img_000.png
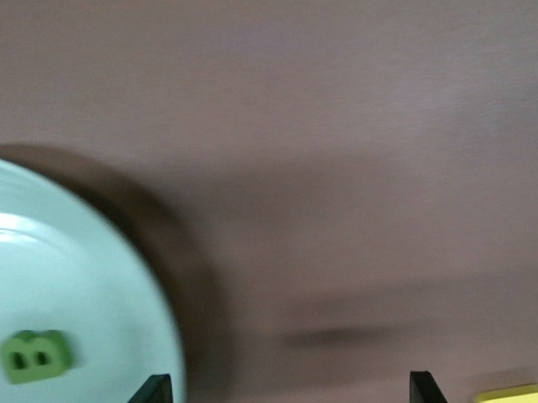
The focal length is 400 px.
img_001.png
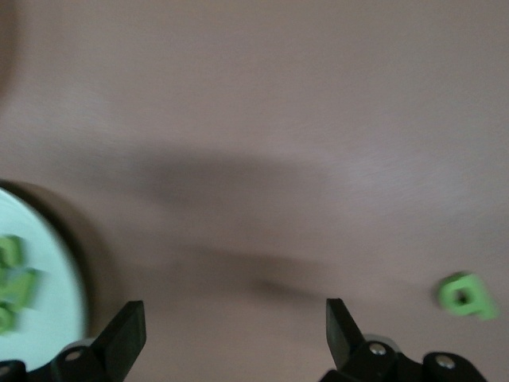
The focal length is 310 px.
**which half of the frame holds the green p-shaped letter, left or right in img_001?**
right

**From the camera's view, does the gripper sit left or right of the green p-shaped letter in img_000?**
right

